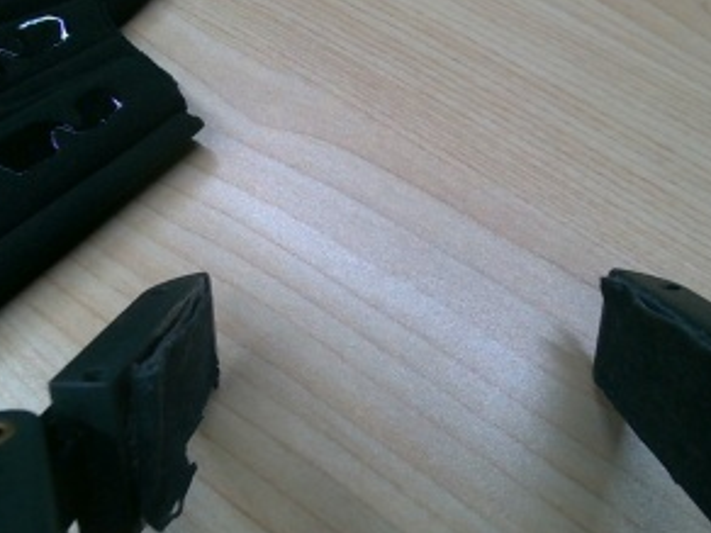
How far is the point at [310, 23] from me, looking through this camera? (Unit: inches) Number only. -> 6.0
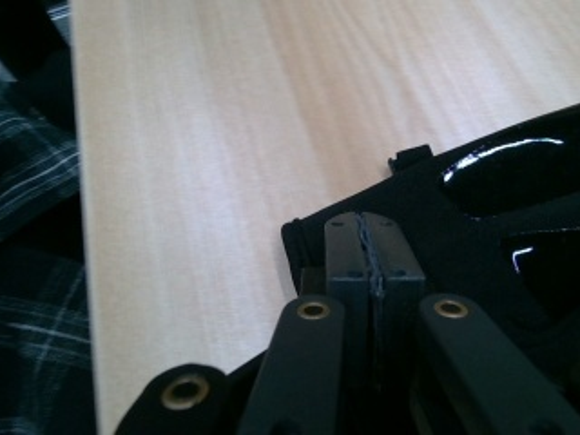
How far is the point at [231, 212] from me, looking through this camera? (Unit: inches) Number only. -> 5.0
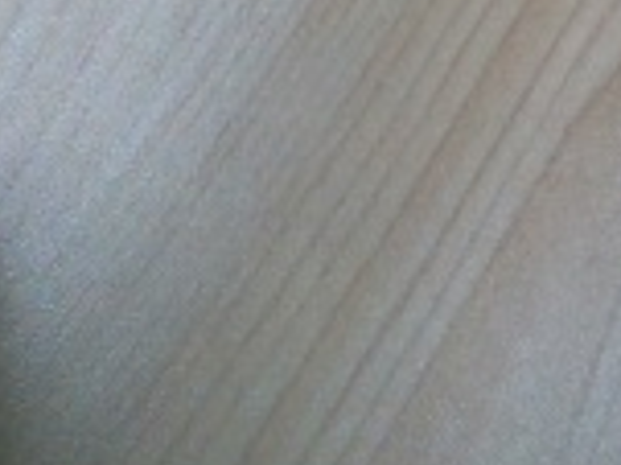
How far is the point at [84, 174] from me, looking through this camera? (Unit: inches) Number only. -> 3.9
